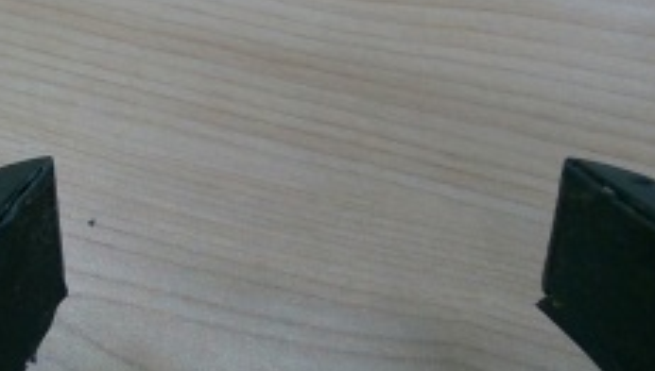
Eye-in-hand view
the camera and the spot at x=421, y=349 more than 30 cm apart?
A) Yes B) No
B)
